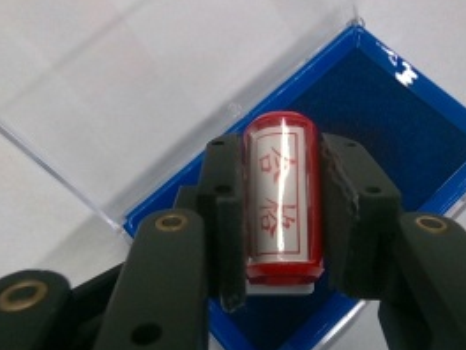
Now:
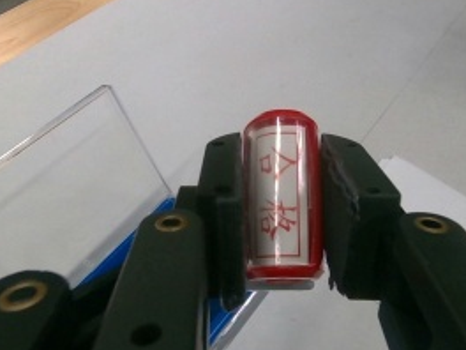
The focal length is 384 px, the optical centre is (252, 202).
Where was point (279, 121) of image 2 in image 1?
moved
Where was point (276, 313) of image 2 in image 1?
out of view
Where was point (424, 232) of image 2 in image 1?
on the gripper
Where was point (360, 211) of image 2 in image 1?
on the gripper
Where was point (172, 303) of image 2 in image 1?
on the gripper
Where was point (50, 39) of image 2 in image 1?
out of view
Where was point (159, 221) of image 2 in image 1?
on the gripper
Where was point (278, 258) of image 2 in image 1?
moved
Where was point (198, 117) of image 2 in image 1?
out of view
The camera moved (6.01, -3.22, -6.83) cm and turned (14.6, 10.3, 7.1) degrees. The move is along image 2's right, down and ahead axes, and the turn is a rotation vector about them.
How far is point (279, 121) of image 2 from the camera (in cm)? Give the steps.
In image 1: it moved, so can't triangulate
Depth by eye ~ 10.7 cm
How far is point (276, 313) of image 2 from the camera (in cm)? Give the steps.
In image 1: out of view, so can't triangulate
Depth by eye ~ 23.3 cm
